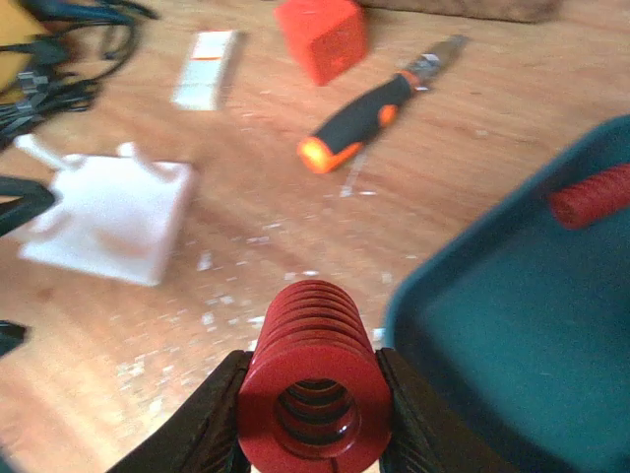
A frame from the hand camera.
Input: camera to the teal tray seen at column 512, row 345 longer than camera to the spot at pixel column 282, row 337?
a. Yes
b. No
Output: a. Yes
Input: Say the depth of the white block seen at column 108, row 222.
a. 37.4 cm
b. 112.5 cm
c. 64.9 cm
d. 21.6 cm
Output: a. 37.4 cm
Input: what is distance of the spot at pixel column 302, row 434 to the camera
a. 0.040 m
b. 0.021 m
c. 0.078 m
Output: c. 0.078 m
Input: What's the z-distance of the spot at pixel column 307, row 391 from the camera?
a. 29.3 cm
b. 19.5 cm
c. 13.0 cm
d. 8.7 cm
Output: d. 8.7 cm
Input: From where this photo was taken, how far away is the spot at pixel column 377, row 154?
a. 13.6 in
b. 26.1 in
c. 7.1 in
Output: a. 13.6 in
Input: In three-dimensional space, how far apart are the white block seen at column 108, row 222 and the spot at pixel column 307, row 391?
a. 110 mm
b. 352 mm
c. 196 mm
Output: b. 352 mm
